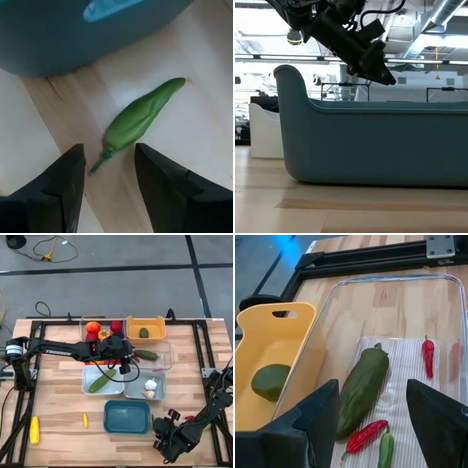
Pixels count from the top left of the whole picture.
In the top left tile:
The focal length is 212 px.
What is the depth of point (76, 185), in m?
0.083
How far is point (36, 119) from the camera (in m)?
0.112
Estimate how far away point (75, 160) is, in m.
0.085
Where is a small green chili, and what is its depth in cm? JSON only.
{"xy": [143, 119], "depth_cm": 10.6}
